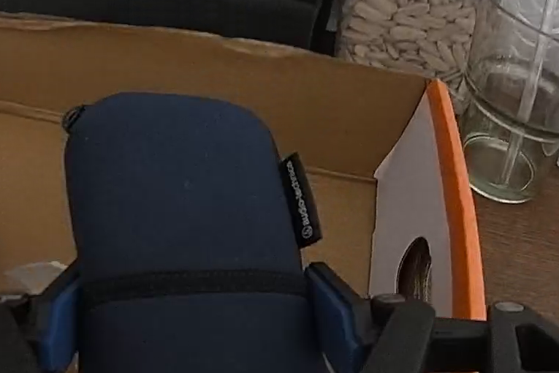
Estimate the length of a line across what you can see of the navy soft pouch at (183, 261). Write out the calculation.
Real size ≈ 5.5 cm
Endpoints: (78, 268), (300, 255)
Size in the image = √((300 − 78)² + (268 − 255)²) = 222 px
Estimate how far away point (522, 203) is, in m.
0.274
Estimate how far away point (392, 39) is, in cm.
31.8
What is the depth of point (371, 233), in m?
0.255
